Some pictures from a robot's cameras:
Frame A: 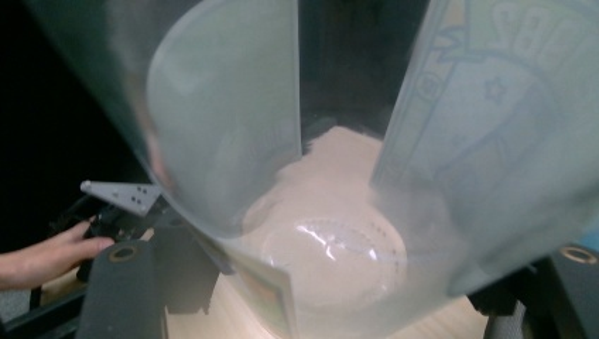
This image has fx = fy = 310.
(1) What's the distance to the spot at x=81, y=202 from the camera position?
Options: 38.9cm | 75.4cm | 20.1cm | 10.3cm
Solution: 38.9cm
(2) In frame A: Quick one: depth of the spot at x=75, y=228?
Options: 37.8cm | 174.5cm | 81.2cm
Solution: 37.8cm
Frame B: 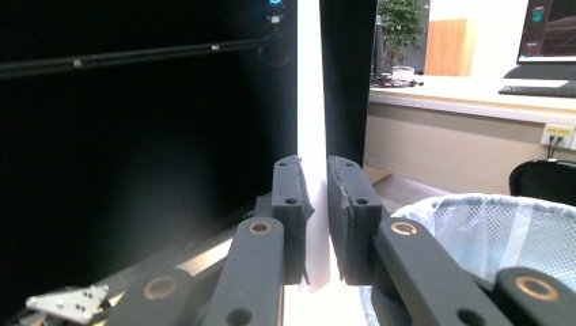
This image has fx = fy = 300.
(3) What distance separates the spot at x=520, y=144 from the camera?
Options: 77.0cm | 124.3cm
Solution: 124.3cm
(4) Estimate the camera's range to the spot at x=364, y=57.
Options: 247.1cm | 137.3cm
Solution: 137.3cm
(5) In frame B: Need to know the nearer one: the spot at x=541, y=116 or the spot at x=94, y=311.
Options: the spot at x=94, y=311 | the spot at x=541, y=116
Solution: the spot at x=94, y=311
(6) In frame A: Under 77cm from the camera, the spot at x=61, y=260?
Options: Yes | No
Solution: Yes
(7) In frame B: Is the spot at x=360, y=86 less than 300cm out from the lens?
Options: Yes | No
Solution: Yes
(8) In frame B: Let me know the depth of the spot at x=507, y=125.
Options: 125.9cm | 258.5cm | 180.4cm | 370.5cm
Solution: 125.9cm
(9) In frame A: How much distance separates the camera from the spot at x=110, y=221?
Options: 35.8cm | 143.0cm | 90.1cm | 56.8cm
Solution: 35.8cm
